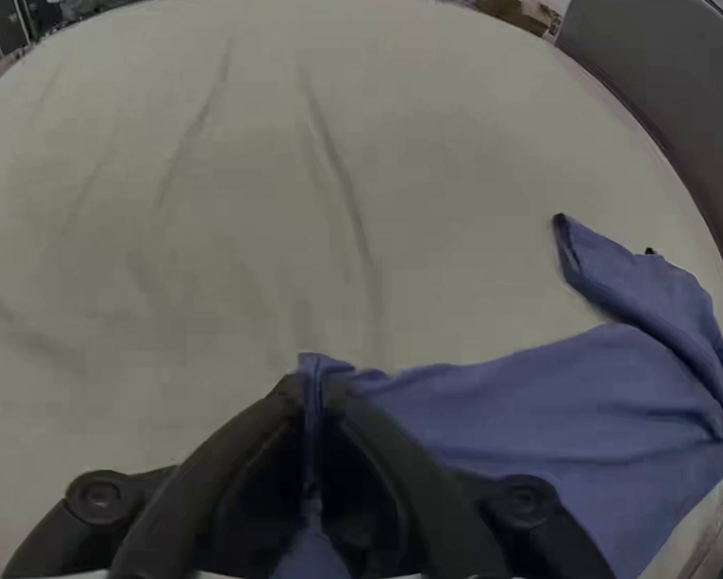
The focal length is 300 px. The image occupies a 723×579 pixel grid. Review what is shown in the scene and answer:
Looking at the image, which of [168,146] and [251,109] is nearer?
[168,146]

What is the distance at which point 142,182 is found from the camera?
0.603 feet

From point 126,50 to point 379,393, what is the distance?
25.18 inches

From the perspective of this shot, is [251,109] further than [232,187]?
Yes

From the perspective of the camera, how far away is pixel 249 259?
178 mm

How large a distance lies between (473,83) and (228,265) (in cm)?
41.5

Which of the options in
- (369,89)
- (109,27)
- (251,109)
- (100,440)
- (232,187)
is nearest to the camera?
(100,440)

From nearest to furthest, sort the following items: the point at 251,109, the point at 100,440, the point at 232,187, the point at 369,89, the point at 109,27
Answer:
the point at 100,440 → the point at 232,187 → the point at 251,109 → the point at 369,89 → the point at 109,27

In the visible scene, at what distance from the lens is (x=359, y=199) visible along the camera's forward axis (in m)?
0.21

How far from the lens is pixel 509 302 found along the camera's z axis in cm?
20.2

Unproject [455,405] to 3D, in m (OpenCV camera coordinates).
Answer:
(0.058, 0.070, 0.168)

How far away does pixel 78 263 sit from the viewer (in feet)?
0.48

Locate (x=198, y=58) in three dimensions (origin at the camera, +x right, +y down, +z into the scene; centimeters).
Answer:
(-21.3, -31.3, 27.5)

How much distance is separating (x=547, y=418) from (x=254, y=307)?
0.21 metres

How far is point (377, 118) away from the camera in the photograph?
0.26m

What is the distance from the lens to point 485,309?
196mm

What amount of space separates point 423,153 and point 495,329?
0.16 m

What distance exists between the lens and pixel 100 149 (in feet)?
0.62

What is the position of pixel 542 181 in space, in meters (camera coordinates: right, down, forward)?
(0.201, -0.108, 0.273)

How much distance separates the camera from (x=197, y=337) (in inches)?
6.02

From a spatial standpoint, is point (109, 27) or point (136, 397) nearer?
point (136, 397)

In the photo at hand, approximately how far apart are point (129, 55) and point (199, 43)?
13.7 centimetres

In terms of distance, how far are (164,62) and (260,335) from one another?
0.42 meters
